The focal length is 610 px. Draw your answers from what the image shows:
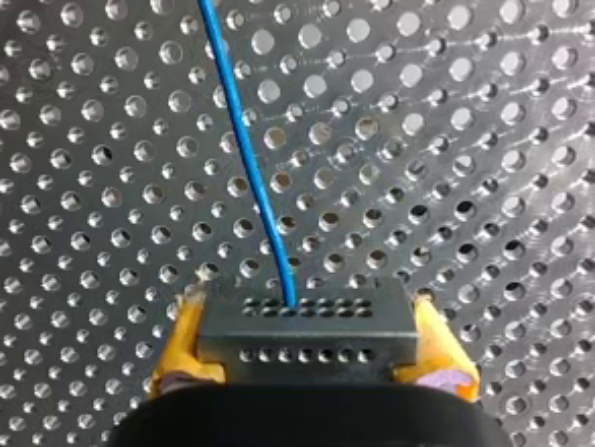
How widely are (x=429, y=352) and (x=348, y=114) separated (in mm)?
164

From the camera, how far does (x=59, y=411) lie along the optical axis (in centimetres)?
32.6

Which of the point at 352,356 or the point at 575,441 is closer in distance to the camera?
the point at 352,356

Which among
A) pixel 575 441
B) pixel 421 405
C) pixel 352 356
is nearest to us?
pixel 421 405

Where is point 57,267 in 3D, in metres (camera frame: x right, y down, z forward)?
(-0.117, 0.021, 0.300)

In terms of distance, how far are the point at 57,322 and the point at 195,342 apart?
220 mm

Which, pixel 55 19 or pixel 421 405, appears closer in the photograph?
pixel 421 405

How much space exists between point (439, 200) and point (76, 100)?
167 mm

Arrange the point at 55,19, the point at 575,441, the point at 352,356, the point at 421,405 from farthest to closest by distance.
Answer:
the point at 575,441
the point at 55,19
the point at 352,356
the point at 421,405

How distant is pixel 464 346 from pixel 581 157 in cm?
10.0

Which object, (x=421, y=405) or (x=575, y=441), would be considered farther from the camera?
(x=575, y=441)

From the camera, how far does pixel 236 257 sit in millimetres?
288

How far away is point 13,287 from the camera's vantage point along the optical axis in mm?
309

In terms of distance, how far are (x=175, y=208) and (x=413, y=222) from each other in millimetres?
110

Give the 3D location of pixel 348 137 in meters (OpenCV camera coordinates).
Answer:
(0.022, -0.037, 0.266)

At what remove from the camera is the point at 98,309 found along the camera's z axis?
0.30m

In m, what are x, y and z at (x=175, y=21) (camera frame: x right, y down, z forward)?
(-0.051, -0.085, 0.259)

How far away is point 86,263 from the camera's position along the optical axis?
29.7 centimetres

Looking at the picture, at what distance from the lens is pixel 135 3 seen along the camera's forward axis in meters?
0.26

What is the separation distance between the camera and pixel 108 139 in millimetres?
277

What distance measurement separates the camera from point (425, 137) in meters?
0.26

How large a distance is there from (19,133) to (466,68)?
0.654 ft

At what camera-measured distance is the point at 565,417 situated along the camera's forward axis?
0.29 m
